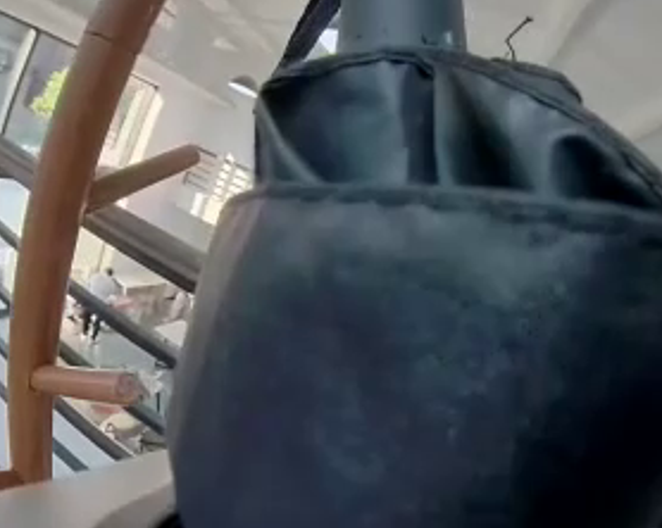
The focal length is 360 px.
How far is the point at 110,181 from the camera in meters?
0.217

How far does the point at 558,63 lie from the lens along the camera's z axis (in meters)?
3.433

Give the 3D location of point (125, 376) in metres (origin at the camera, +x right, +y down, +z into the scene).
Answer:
(-0.106, 0.057, 0.174)

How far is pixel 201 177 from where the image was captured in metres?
6.447

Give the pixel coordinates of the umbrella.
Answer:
(465, 367)

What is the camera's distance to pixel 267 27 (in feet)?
16.562

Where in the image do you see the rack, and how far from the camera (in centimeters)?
(82, 177), 18.9 centimeters

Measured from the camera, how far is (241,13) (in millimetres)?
4723

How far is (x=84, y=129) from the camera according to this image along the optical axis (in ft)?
0.581

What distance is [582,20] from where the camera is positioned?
8.361 feet

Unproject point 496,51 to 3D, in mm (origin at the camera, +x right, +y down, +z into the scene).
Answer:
(2070, -2798, 3945)

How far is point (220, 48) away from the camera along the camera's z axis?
16.617ft
